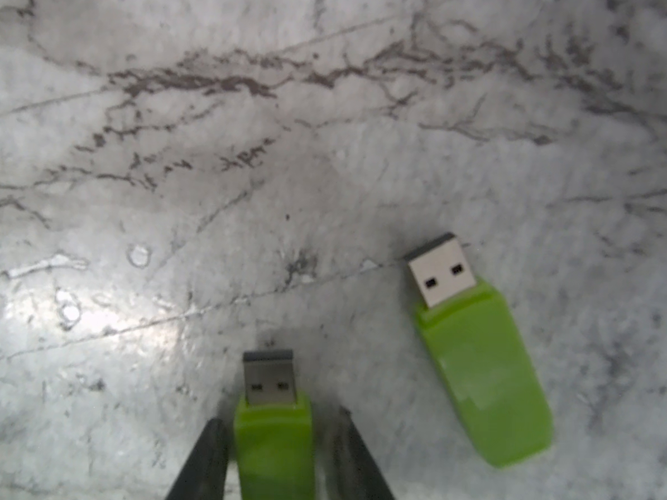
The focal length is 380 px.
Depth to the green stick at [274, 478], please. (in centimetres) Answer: 8.7 cm
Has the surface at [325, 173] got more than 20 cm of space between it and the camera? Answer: nope
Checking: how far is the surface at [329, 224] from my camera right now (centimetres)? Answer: 8.7 cm
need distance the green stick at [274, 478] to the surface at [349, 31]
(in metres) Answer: 0.093 m
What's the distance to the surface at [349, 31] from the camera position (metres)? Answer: 0.077 m
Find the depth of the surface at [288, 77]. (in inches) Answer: 3.0 in
